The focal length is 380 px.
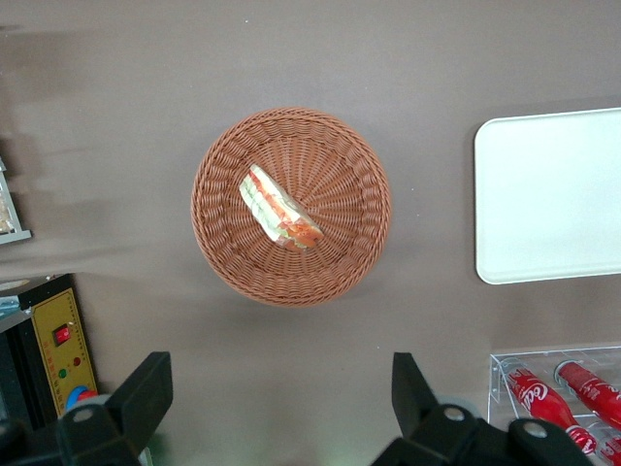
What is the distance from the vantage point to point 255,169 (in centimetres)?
56.5

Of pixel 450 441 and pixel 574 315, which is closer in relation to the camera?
pixel 450 441

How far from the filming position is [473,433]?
9.7 centimetres

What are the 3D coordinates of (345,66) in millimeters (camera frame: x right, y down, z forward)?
(50, -260, 568)

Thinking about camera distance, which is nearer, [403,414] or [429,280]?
[403,414]

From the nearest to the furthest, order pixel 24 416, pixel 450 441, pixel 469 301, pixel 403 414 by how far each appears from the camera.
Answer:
pixel 450 441, pixel 403 414, pixel 24 416, pixel 469 301

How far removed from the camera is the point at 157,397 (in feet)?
0.44

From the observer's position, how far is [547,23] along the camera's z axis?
55.7 cm

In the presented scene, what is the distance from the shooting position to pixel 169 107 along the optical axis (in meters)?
0.58

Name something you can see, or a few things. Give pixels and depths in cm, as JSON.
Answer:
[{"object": "basket", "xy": [220, 247], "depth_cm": 58.5}, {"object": "sandwich", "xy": [280, 206], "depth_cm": 49.7}, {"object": "tray", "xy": [553, 194], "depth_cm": 60.0}]

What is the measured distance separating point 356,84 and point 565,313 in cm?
51.8

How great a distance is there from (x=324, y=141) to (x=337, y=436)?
0.52 m

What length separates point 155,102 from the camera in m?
0.58

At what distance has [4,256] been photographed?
61.9 cm

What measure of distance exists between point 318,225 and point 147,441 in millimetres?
479

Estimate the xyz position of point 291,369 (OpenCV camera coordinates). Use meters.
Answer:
(-0.038, 0.229, 0.656)

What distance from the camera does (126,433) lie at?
11.3 cm

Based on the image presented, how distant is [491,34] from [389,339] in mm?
505
